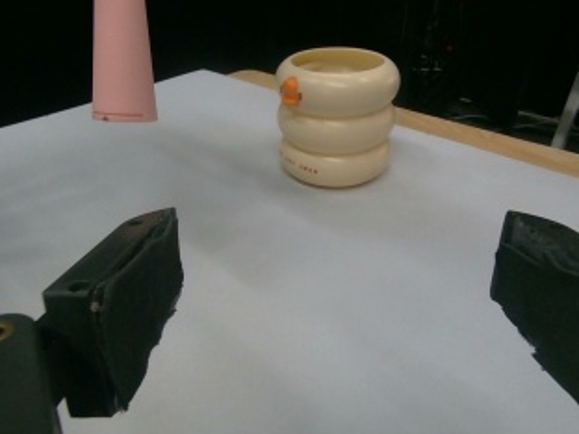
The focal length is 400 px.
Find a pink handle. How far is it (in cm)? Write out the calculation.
Pixel: (123, 80)
Endpoints: (93, 55), (149, 55)
Size in pixels = 149 - 93 = 56 px
Physical size ≈ 2.6 cm
Distance = focal length * physical size / size in pixels = 400 * 2.6 / 56 = 18.6 cm
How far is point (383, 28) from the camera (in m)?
1.467
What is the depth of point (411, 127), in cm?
50.3
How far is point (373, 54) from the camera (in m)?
0.346
